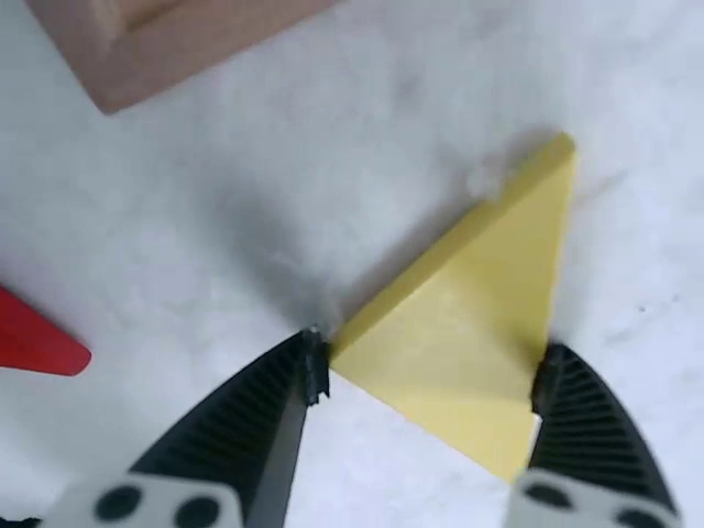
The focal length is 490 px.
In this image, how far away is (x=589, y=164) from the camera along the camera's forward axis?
9.0cm

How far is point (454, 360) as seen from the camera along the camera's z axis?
0.376 ft

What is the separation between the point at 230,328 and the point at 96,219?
0.039 meters

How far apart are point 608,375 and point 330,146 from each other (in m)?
0.083

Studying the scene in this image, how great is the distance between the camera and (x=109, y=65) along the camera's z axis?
81mm

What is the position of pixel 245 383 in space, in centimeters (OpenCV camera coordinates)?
(-2.4, 2.4, 10.2)

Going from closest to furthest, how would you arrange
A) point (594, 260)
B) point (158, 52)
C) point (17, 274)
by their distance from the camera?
point (158, 52) → point (594, 260) → point (17, 274)

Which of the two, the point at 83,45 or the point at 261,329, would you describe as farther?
the point at 261,329

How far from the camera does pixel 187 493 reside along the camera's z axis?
7.5cm

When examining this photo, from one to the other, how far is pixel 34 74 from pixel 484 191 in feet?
0.290

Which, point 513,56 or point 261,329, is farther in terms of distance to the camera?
point 261,329

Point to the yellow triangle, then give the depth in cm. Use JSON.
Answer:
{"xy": [473, 331], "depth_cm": 10.9}

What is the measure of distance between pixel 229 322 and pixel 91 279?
34 millimetres

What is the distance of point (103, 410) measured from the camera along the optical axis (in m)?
0.151

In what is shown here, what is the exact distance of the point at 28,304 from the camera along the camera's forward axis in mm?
128

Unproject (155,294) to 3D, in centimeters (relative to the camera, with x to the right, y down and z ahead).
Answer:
(-5.1, 0.7, 12.1)

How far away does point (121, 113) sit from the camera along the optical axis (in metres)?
0.096

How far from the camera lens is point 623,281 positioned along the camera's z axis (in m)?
0.102
